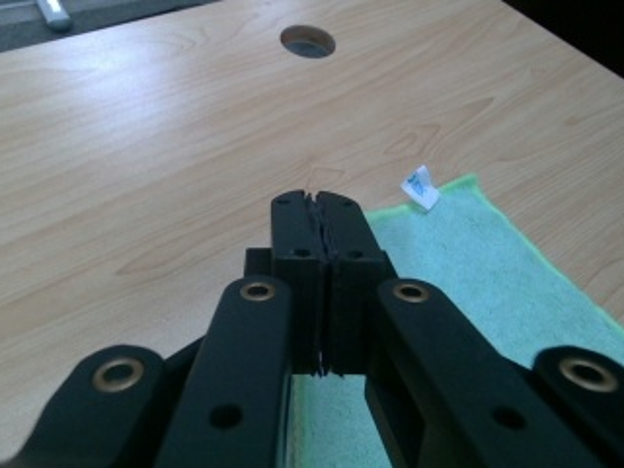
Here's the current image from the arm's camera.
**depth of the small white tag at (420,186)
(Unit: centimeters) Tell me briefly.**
29.3 cm, roughly.

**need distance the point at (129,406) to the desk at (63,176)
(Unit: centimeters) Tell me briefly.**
Looks like 23.5 cm.

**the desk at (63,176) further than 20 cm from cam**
yes

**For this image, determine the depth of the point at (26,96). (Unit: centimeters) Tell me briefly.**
Roughly 27.3 cm.

